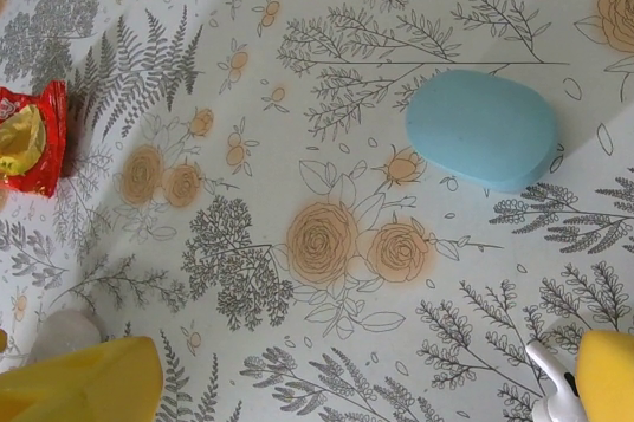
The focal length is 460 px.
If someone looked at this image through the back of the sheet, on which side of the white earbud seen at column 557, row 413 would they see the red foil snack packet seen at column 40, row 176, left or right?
right
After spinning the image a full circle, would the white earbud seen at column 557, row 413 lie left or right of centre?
right
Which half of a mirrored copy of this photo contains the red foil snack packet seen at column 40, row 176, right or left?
right
